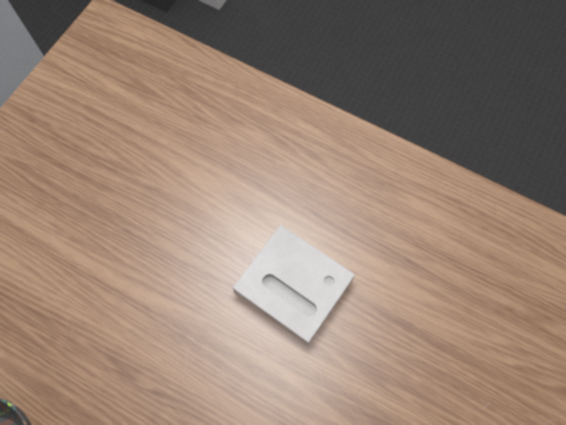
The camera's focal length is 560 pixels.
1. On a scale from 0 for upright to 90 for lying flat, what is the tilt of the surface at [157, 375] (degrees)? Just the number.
90
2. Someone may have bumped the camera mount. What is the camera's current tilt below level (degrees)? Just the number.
69
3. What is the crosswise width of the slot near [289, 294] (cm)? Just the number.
1.1
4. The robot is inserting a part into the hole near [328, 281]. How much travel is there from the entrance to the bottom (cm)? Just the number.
0.4
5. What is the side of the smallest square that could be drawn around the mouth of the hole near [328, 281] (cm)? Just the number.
0.9
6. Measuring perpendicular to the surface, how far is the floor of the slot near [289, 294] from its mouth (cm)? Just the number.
0.9
